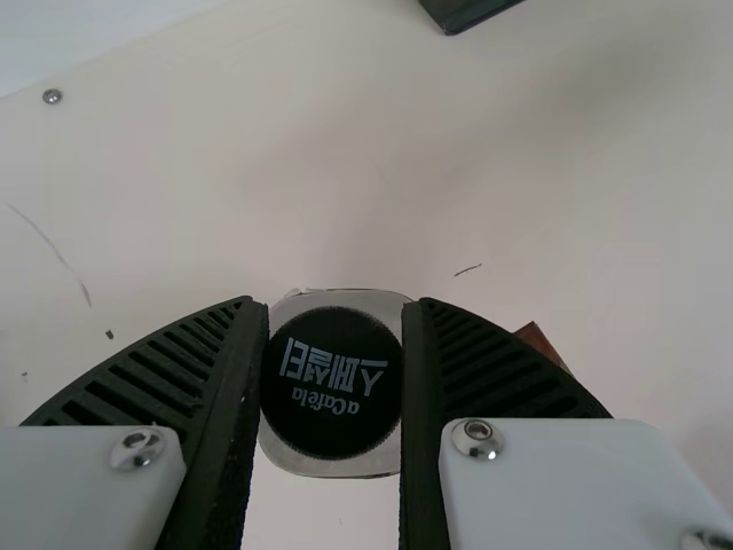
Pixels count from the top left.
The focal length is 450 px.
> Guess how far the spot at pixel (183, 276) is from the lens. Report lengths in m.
around 0.318m
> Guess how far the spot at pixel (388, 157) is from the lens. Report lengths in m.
around 0.354m
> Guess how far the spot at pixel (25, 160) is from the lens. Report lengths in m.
around 0.338m
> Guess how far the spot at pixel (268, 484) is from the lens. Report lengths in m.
around 0.282m
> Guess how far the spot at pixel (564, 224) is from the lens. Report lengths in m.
around 0.344m
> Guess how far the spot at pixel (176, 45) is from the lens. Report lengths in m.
around 0.374m
